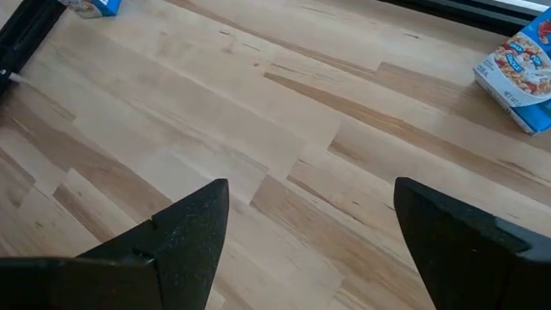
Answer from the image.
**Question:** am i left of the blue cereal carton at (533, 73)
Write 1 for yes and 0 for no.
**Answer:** 1

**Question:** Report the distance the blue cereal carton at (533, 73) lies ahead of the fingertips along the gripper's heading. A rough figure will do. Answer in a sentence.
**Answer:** Moving straight along its axis, the tool tip reaches the level of the blue cereal carton at (533, 73) after 15 centimetres.

